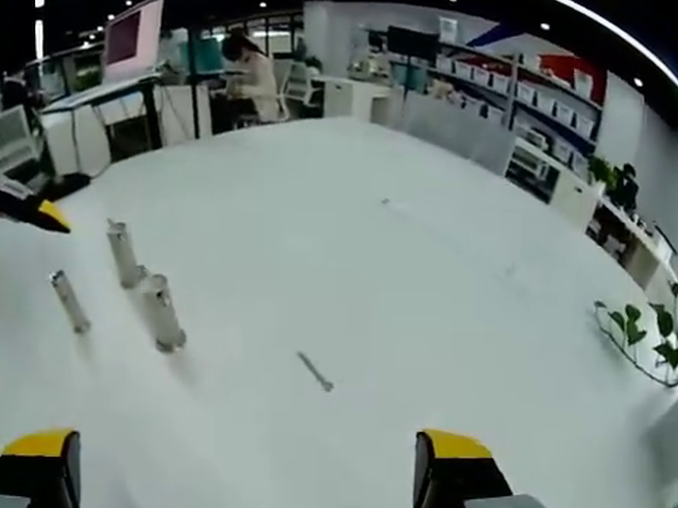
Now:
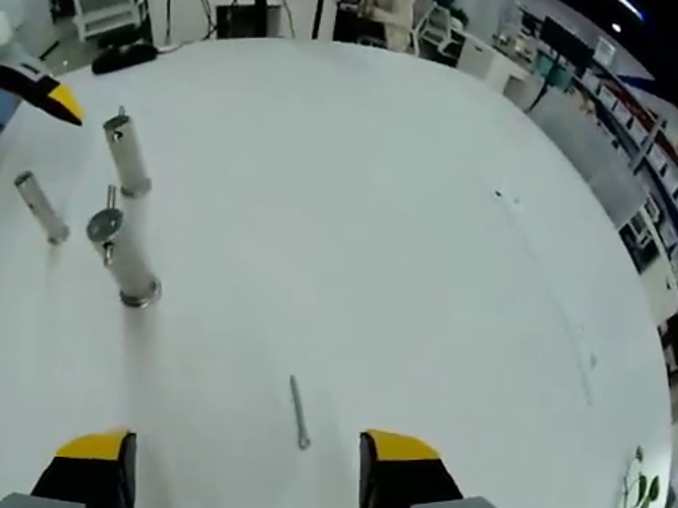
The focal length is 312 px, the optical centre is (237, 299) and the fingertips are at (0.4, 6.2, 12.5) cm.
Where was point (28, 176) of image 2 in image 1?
[60, 273]
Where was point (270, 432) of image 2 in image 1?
[300, 391]
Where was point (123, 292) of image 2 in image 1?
[162, 342]
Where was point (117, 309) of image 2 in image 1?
[160, 358]
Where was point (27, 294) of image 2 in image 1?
[72, 373]
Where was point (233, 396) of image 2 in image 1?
[266, 378]
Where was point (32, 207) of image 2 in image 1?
[65, 299]
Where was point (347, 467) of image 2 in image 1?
[370, 398]
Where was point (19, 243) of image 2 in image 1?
[45, 338]
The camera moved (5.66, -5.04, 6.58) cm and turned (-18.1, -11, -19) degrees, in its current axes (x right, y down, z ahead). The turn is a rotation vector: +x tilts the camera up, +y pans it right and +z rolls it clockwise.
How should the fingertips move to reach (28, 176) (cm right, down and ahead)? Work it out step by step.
Same point in image 1: (60, 273)
Lens distortion: too large to triangulate
Estimated depth ~ 15.1 cm
Right of the camera ~ -13.1 cm
Down from the camera ~ -7.7 cm
From the fingertips = (right, down, depth) - fingertips = (-13.1, -7.7, 15.1) - (0.4, 6.2, 12.5) = (-13.5, -13.9, 2.6) cm
Between the fingers? no
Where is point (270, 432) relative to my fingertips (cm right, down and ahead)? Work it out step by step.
Same point in image 1: (300, 391)
Lens distortion: small
Without the rotation = (300, 391) rotated by (18.1, 11, 19) degrees = (342, 319)
Parallax in y = 319 - 432 = -113 px
Pixels from centre = 319 - 299 = 20 px
Depth = (focal length * move down - pixels from centre * move ahead) / parallax = (312 * (-5.04) - 20 * 6.58) / (-113) = (-1572.48 - 131.6) / (-113) = -1704.08 / (-113) = 15.1 cm
Right of the camera ~ 1.7 cm
Down from the camera ~ 6.9 cm
From the fingertips = (right, down, depth) - fingertips = (1.7, 6.9, 15.1) - (0.4, 6.2, 12.5) = (1.3, 0.7, 2.6) cm
Between the fingers? no
